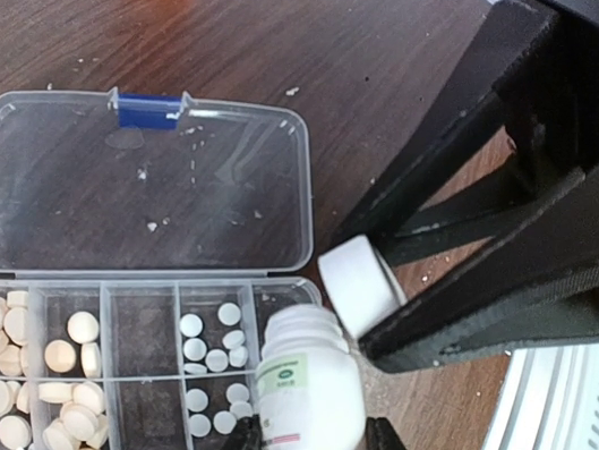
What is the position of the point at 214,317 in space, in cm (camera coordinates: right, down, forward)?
(-3.1, 3.4, 13.6)

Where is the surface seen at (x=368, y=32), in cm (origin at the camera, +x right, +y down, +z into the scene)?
(4.8, -13.8, 24.7)

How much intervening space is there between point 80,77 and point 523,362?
0.279m

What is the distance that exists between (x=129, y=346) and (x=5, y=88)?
13.7 cm

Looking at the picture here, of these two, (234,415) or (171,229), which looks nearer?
(234,415)

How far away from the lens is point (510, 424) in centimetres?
16.3

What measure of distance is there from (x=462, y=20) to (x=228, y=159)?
30.4 cm

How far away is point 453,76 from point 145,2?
0.636 ft

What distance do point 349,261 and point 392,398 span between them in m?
0.100

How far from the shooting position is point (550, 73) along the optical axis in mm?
69

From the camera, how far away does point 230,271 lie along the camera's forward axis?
0.457ft

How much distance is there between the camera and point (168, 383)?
0.121m

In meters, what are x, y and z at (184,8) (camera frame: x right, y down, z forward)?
(-0.069, -0.129, 0.196)

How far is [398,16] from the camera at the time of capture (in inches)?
10.78

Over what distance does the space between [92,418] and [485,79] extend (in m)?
0.138

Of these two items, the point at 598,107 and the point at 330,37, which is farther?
the point at 330,37

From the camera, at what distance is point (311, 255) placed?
0.162 m

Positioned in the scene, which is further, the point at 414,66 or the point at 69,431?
the point at 414,66

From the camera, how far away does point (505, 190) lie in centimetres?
10.0

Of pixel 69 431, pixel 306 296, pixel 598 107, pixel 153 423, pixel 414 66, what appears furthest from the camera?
pixel 414 66

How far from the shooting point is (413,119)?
223 millimetres

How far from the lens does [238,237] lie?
15.3 cm

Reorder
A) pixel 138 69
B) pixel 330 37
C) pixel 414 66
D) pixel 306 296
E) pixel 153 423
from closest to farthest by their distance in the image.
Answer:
1. pixel 153 423
2. pixel 306 296
3. pixel 138 69
4. pixel 330 37
5. pixel 414 66
